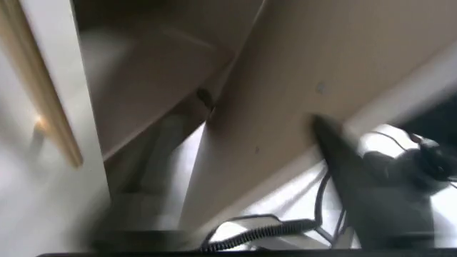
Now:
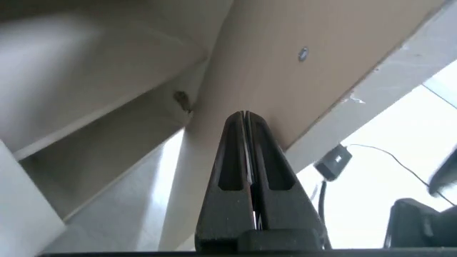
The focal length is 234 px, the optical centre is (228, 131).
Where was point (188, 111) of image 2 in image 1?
[211, 107]
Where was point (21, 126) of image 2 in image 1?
[100, 135]
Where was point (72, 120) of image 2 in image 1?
[136, 128]
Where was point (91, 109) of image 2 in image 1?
[149, 117]
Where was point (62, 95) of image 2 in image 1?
[125, 105]
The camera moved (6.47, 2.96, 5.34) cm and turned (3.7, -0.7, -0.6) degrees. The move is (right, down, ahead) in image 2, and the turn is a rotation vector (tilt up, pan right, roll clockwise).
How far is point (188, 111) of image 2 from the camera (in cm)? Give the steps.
Match in image 1: (211, 107)
Lens distortion: small
Corrected for the turn = (211, 107) rotated by (-3.7, 0.7, 0.6) degrees = (214, 122)
Parallax in x = 214 - 188 = 26 px
Pixels from centre = 214 - 228 = -14 px
Depth = (focal length × move right - pixels from centre × move ahead) / parallax = (234 × 6.47 - (-14) × 5.34) / 26 = (1513.98 - (-74.76)) / 26 = 1588.74 / 26 = 61.1 cm
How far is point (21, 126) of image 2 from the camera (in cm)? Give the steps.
Match in image 1: (100, 135)
Lens distortion: small
Corrected for the turn = (100, 135) rotated by (-3.7, 0.7, 0.6) degrees = (103, 149)
Parallax in x = 103 - 21 = 82 px
Pixels from centre = 103 - 228 = -125 px
Depth = (focal length × move right - pixels from centre × move ahead) / parallax = (234 × 6.47 - (-125) × 5.34) / 82 = (1513.98 - (-667.5)) / 82 = 2181.48 / 82 = 26.6 cm
